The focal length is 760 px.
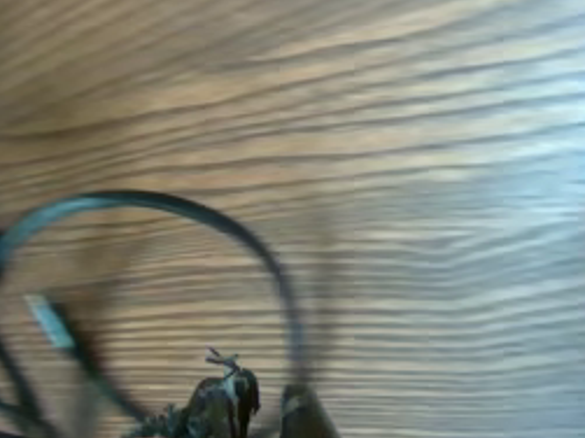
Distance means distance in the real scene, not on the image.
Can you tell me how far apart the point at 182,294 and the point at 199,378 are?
0.032m

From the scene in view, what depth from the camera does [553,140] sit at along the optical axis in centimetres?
22.1

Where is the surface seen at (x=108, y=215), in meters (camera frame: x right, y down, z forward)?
(-0.075, -0.002, 0.308)

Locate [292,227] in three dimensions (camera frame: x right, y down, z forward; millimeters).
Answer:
(0, 2, 267)

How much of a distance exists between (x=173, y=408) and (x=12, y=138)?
138 mm

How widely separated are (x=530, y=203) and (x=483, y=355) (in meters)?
0.049

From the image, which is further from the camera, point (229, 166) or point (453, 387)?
point (229, 166)

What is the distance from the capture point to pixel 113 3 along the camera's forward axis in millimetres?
296

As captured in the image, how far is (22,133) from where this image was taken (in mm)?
328

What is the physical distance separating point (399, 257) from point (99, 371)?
0.475 feet

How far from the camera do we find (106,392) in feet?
1.050

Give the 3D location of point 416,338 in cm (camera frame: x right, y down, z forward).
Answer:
(4.0, 3.8, 25.0)

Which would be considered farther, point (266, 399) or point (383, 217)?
point (266, 399)

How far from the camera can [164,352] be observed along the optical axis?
30.2cm

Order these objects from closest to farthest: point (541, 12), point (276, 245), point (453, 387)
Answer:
point (541, 12) < point (453, 387) < point (276, 245)

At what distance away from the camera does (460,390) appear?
0.802ft

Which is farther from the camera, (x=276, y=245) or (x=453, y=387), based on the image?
(x=276, y=245)

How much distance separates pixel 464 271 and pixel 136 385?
146 millimetres

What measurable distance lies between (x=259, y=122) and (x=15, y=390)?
0.177 m

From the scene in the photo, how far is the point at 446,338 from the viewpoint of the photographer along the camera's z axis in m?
0.245

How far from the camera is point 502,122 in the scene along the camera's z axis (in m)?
0.228

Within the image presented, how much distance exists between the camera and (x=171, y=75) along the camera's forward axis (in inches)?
11.24

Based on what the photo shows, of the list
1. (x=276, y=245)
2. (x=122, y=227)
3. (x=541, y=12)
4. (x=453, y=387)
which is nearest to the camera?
(x=541, y=12)
